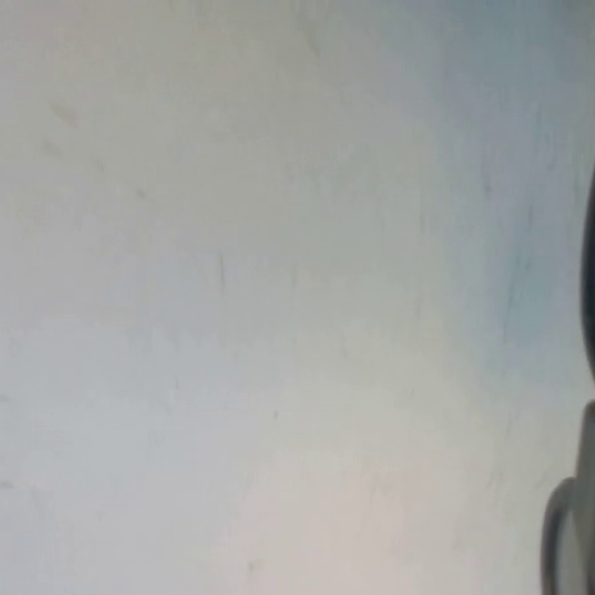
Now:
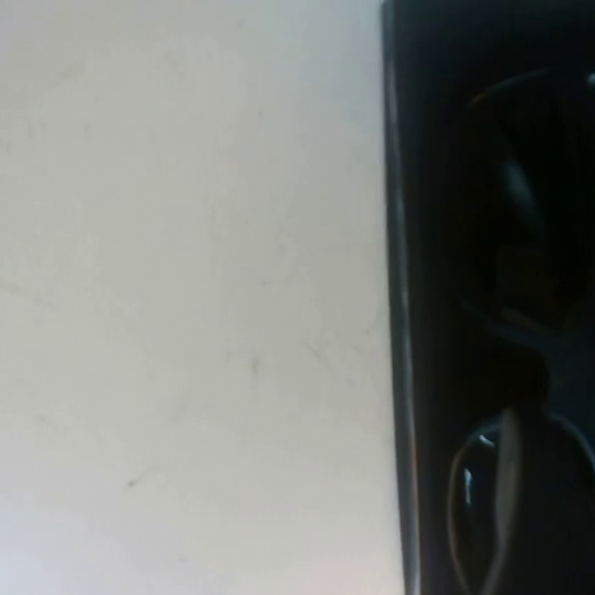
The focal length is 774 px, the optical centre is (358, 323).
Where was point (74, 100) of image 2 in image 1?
out of view
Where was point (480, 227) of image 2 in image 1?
out of view
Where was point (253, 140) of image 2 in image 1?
out of view
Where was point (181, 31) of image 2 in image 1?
out of view
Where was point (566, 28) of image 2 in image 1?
out of view
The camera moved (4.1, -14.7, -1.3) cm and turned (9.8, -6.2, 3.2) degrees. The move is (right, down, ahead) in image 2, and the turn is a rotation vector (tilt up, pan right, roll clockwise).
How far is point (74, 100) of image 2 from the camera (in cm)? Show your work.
Same point in image 1: out of view, so can't triangulate
Estimated depth ≈ 19.1 cm
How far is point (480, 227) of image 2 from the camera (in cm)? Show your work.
Same point in image 1: out of view, so can't triangulate
Estimated depth ≈ 17.0 cm
